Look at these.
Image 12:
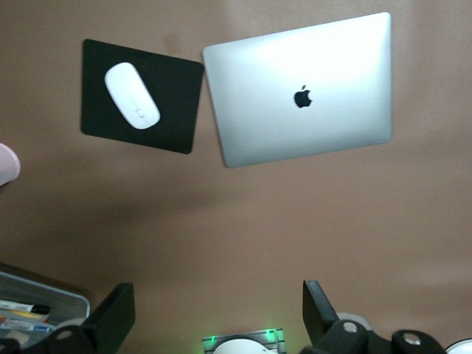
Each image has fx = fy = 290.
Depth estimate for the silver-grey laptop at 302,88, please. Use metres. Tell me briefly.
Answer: Looks like 0.483 m.
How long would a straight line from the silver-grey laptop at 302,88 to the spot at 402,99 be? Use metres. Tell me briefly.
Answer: Somewhere around 0.176 m.
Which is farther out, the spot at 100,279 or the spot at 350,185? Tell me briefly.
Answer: The spot at 100,279, I'd say.
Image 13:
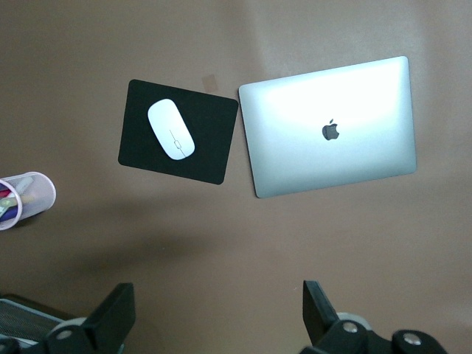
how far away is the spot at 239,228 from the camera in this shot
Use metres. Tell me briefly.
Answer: Roughly 0.562 m.
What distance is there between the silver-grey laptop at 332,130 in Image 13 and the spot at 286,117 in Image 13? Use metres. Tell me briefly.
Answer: Around 0.087 m.
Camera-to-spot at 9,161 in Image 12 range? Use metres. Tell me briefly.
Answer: It's roughly 0.527 m from the lens.
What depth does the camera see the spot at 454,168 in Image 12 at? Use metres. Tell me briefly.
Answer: It's 0.531 m away.
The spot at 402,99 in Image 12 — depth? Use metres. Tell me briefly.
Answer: Maybe 0.492 m.
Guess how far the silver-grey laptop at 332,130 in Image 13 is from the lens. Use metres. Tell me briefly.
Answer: Around 0.520 m.
